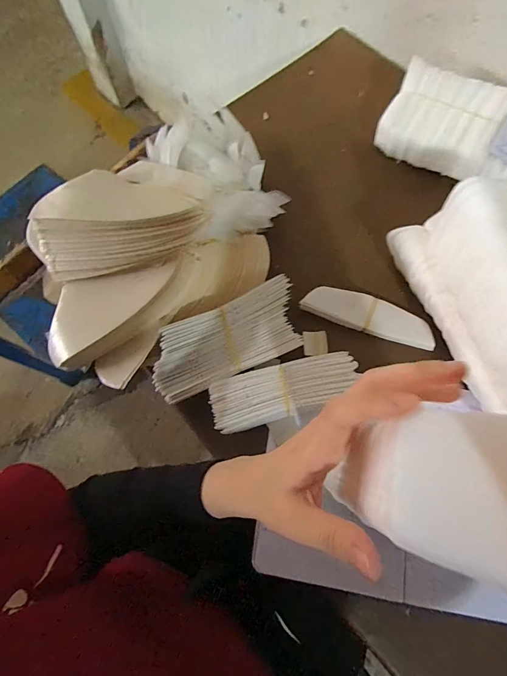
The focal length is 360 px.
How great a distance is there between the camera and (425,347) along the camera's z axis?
0.475 meters

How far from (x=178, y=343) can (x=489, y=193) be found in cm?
35.4

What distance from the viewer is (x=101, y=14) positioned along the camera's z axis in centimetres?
121.8

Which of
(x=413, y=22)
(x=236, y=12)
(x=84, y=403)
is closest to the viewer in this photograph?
(x=413, y=22)

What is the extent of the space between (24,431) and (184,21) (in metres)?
1.316

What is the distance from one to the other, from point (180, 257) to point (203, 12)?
901 millimetres

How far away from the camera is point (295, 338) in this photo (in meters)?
0.471

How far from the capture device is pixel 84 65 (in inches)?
59.30

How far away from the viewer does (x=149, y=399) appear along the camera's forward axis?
3.724 ft

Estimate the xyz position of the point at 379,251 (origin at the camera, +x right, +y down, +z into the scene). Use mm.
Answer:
(194, -133, 553)

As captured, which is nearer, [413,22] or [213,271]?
[213,271]

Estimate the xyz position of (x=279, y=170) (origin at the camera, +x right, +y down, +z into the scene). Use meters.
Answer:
(0.041, -0.269, 0.574)

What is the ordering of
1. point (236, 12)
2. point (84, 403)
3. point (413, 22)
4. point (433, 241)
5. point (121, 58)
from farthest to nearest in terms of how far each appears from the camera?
point (121, 58) → point (84, 403) → point (236, 12) → point (413, 22) → point (433, 241)

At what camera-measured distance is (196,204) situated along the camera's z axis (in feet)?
1.324

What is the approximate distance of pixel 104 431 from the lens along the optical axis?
3.649ft

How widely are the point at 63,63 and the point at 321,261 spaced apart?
63.55 inches

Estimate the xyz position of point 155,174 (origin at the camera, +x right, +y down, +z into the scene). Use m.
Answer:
(-0.146, -0.245, 0.535)

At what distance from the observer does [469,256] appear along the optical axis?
363 mm

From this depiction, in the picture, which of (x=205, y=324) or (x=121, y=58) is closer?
(x=205, y=324)

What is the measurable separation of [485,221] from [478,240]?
0.059ft

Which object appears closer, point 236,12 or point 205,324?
point 205,324

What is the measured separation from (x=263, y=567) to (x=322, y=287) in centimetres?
35.4

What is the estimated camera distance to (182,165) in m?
0.504
